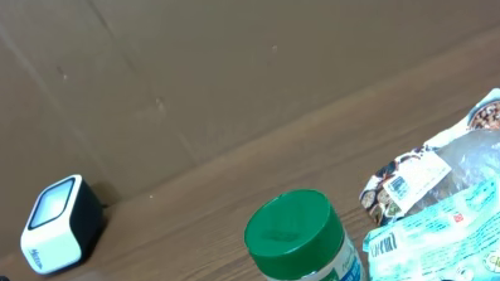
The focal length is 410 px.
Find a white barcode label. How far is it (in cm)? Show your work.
Pixel: (422, 170)
Edge pixels: (391, 198), (437, 156)
Apparent size = sqrt((437 - 391)^2 + (198 - 156)^2) = 62 px
True size ≈ 5.0 cm
Distance from the camera = focal length * true size / apparent size = 410 * 5.0 / 62 = 33.1 cm
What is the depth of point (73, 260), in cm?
57.1
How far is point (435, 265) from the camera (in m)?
0.25
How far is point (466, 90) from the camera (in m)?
0.46
